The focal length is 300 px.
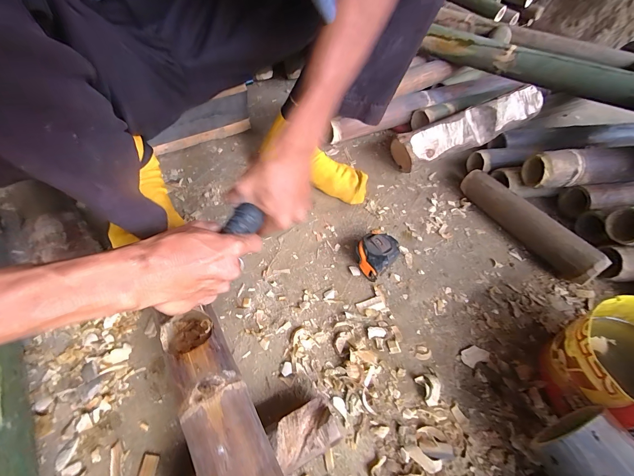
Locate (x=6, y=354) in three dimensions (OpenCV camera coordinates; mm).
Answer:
(-312, 117, 303)

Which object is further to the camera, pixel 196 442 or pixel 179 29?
pixel 179 29

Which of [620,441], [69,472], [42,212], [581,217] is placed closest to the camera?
[620,441]

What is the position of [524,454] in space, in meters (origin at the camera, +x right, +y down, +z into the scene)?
(0.212, 0.221, 0.308)

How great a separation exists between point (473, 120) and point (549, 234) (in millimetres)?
269

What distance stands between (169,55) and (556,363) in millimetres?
552

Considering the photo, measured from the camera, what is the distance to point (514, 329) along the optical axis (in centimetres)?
40.0

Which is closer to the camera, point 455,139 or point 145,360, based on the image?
point 145,360

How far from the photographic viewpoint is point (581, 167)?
476 millimetres

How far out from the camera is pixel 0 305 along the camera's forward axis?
184 mm

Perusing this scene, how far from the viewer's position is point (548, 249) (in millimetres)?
450

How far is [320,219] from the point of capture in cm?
51.6

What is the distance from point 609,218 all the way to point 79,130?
65.2 centimetres

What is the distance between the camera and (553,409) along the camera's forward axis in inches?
13.22

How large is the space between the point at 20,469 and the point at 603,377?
1.695 ft

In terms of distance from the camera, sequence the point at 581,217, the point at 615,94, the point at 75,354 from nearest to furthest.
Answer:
the point at 75,354 → the point at 581,217 → the point at 615,94

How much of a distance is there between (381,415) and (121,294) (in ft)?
0.937

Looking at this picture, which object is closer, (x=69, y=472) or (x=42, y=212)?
(x=69, y=472)

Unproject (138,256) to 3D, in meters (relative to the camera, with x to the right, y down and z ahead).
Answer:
(-0.140, 0.015, 0.236)

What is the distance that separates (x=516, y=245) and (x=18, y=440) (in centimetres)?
65.5

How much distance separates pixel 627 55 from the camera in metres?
0.851

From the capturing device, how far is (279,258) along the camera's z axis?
1.511 feet

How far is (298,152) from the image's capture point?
0.984 ft
